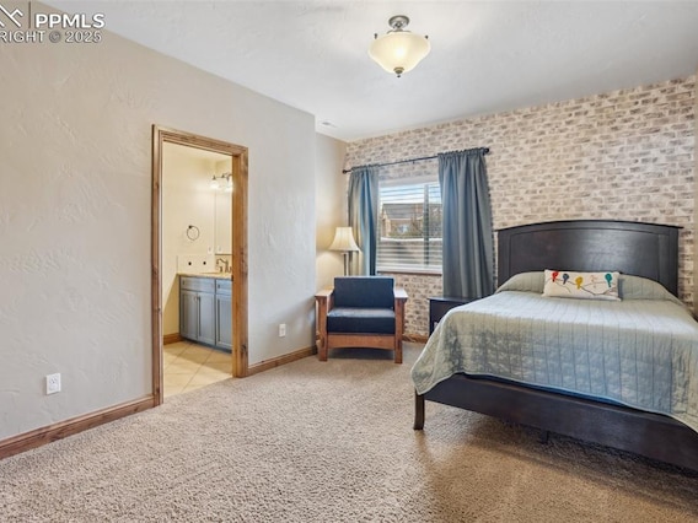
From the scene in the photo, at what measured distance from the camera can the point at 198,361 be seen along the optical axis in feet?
13.3

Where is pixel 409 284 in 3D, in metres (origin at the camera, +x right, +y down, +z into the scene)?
(0.76, 0.29, 4.92)

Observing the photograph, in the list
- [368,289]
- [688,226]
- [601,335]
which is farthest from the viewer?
[368,289]

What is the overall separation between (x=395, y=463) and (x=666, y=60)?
3.53 m

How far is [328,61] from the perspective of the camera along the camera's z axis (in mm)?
2994

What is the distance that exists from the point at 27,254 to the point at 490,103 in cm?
400

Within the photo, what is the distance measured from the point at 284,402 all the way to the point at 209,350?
1880mm

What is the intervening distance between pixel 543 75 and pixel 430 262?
2.30m

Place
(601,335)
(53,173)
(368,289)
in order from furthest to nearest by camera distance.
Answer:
(368,289) → (53,173) → (601,335)

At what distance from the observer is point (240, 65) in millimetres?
3071

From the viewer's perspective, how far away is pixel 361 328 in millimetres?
4025

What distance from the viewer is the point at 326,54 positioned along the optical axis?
2871 mm

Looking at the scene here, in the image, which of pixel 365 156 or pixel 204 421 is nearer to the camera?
pixel 204 421

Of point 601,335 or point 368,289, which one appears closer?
point 601,335

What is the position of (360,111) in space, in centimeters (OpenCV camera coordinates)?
(12, -159, 412)

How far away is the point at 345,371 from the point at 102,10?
3.25 meters

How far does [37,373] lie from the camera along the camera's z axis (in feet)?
7.50

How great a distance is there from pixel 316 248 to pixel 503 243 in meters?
2.15

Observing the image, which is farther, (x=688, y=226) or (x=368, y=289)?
(x=368, y=289)

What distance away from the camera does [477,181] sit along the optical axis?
4.30m

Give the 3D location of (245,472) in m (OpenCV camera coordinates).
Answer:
(-0.54, 1.10, 2.03)

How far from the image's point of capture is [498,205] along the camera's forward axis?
13.9 ft

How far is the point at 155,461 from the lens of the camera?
2129 millimetres
